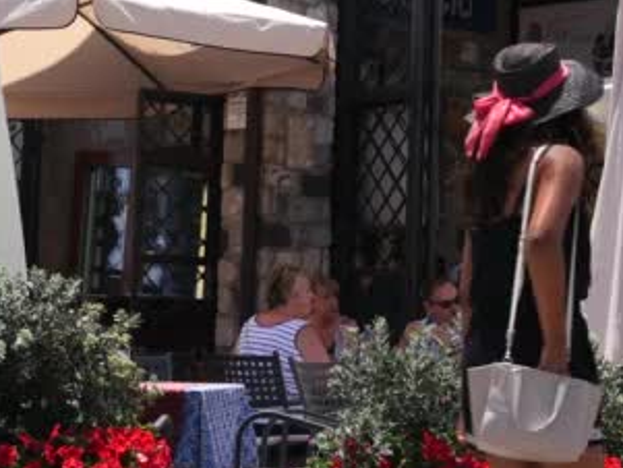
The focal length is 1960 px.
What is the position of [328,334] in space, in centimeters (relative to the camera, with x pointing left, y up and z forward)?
(-8, -50, 984)

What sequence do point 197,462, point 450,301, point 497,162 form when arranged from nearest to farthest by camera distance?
point 497,162
point 197,462
point 450,301

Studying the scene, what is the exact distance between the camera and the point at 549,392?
15.4ft

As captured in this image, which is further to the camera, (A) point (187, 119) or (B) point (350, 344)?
(A) point (187, 119)

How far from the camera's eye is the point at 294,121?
39.2ft

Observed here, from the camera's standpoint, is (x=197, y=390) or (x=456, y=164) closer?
(x=197, y=390)

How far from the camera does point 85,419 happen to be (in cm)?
511

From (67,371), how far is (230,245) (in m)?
6.80

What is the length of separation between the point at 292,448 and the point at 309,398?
0.86 metres

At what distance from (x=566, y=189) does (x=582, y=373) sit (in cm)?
49

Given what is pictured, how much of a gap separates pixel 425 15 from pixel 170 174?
1800 millimetres

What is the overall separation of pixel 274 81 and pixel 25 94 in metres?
1.64

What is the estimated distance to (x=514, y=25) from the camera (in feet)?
51.0

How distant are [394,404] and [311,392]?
93.2 inches

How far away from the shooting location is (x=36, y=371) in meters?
5.07

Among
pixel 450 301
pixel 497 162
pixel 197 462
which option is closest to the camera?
pixel 497 162

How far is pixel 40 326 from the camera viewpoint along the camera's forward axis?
510 centimetres

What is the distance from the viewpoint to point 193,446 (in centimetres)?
706

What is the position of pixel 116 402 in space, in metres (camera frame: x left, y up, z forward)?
(0.52, -0.45, 5.23)

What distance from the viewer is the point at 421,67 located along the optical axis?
11.7m

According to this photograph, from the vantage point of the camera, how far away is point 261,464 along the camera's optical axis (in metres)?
7.47

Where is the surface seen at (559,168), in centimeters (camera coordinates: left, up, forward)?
(-62, 16, 485)

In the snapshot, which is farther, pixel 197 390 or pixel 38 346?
pixel 197 390
